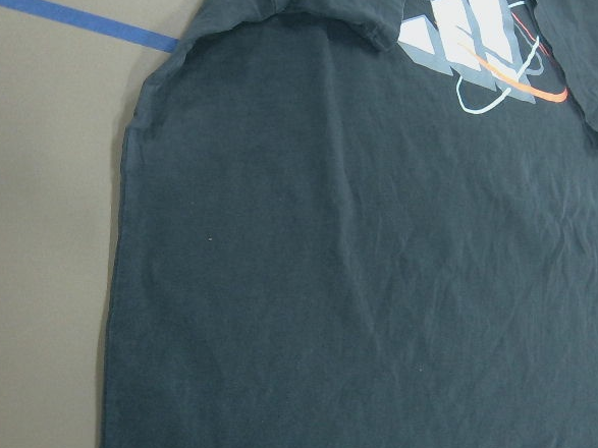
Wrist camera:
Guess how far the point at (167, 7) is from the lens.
29.0 cm.
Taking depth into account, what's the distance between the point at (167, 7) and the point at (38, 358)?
21.5 cm.
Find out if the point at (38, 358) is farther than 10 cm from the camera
Yep.
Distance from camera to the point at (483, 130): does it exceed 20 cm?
Yep.
